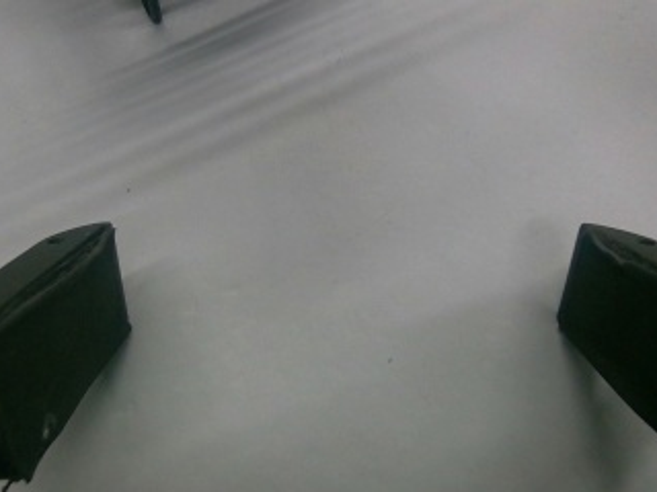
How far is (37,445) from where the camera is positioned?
62 mm

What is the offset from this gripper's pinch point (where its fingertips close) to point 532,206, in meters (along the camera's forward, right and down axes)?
(0.001, 0.045, -0.012)

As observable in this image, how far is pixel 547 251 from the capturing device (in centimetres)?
10.8

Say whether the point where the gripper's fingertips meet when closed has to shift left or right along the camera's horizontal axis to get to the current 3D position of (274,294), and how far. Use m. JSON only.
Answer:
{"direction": "left", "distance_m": 0.019}

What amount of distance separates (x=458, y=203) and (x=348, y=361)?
0.048 m

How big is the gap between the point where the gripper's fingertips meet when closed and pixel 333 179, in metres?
0.020

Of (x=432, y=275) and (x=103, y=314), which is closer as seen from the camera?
(x=103, y=314)

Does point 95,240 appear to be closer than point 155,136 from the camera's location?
Yes

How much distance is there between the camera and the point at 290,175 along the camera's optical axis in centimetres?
11.4

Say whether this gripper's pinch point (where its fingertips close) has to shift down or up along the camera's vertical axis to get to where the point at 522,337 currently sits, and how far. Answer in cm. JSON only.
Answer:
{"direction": "down", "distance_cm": 1.8}

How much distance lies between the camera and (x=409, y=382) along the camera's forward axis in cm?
9.6

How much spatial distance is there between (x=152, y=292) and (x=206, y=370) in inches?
0.88

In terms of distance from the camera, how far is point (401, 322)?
0.101 m

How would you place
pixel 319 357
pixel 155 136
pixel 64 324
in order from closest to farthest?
pixel 64 324
pixel 319 357
pixel 155 136

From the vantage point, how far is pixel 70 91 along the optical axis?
0.122m

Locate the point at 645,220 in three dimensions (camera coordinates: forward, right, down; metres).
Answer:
(0.112, 0.078, -0.006)

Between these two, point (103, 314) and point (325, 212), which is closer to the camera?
point (103, 314)

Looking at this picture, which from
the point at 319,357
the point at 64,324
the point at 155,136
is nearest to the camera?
the point at 64,324

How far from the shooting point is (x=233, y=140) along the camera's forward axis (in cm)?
11.7

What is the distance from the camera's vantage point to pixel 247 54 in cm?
12.8

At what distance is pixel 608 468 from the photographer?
0.297 ft

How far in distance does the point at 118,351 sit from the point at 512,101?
11.9cm

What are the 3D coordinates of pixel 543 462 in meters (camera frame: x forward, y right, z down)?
(0.090, 0.043, 0.044)

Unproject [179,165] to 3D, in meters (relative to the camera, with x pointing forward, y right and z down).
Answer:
(0.114, -0.039, -0.021)

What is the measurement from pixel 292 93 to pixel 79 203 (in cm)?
6.3

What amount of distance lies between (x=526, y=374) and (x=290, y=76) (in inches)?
3.82

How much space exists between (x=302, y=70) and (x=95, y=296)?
85mm
